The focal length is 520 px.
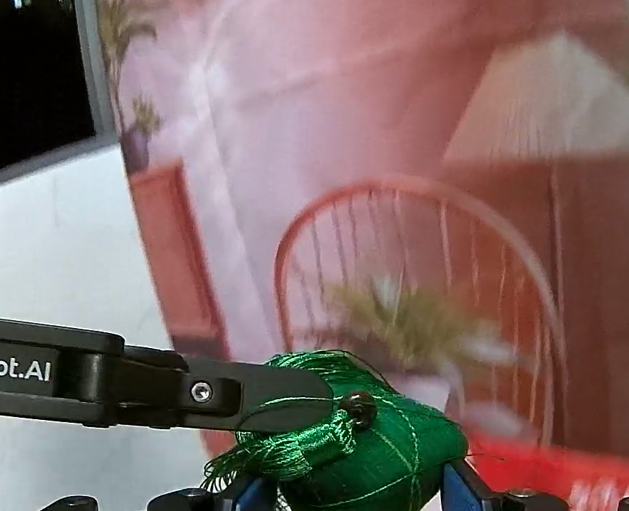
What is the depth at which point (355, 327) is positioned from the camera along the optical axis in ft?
2.375

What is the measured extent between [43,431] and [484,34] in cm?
116.7

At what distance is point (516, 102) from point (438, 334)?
29.6 centimetres

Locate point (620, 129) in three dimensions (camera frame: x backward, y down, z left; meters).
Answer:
(-0.443, -0.133, -0.289)

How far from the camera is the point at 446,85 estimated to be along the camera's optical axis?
55.1 centimetres

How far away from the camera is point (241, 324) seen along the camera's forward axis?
2.870 ft

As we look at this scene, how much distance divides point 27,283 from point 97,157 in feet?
1.074

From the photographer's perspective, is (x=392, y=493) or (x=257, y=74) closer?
(x=392, y=493)

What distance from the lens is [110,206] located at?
1165 millimetres

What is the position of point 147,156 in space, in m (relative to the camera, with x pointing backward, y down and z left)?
(-0.924, -0.184, 0.301)

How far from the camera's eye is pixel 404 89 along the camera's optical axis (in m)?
0.584

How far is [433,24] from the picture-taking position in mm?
539

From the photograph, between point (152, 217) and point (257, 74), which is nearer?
point (257, 74)

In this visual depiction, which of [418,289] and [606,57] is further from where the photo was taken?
[418,289]

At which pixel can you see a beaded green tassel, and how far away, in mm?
(305,437), 125 mm

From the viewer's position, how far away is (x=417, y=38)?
1.826 ft

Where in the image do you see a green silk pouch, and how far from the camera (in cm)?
(383, 472), 11.9 cm

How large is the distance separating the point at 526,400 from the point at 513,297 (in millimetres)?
130

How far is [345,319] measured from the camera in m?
0.730
